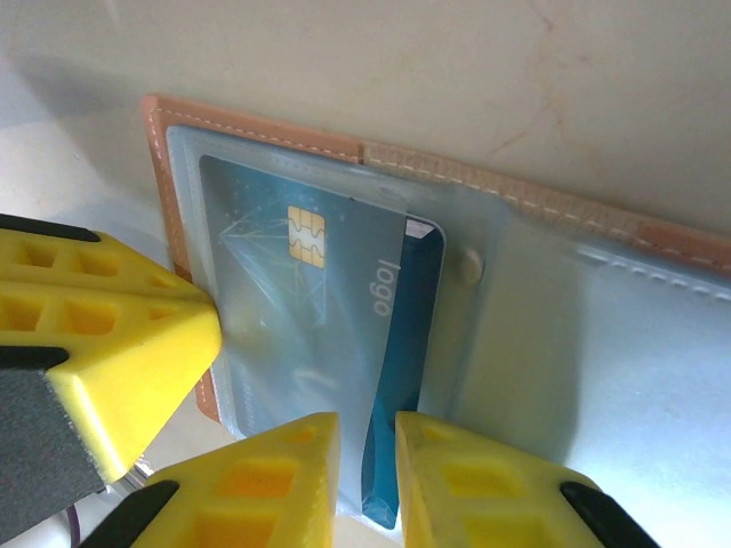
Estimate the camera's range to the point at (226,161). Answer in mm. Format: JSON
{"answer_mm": 90}
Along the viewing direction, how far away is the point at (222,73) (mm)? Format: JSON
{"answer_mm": 91}
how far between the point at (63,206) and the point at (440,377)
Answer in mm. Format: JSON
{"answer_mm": 158}
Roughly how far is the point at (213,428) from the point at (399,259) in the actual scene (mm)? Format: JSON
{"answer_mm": 130}
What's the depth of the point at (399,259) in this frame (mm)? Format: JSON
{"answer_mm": 76}
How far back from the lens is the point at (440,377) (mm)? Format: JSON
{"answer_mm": 84}
